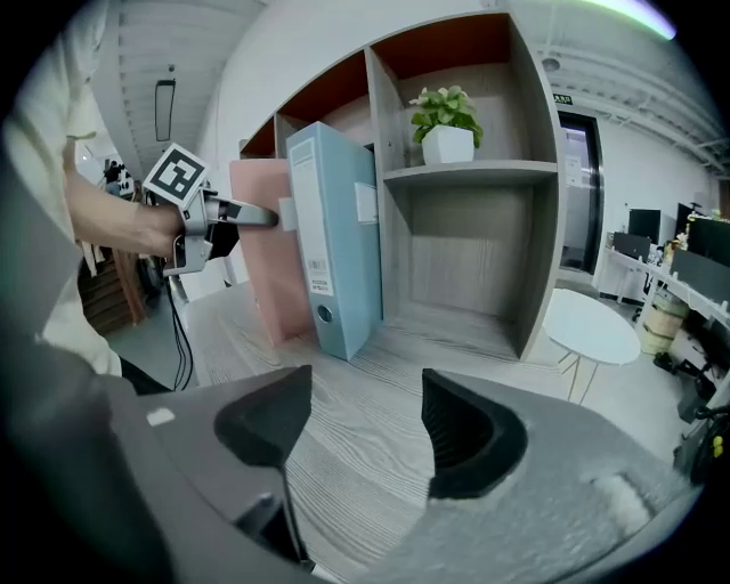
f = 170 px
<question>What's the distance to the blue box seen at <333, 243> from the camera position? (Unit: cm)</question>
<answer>Roughly 20 centimeters from the viewpoint.</answer>
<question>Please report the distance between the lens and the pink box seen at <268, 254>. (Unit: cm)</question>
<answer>Depth: 26 centimeters.</answer>
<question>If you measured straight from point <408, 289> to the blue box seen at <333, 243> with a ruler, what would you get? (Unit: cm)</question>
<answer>About 25 centimeters.</answer>
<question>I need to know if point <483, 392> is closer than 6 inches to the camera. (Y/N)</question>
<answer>Y.</answer>
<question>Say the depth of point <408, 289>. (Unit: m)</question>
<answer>0.41 meters, roughly.</answer>
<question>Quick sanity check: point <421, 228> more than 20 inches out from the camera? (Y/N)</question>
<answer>N.</answer>
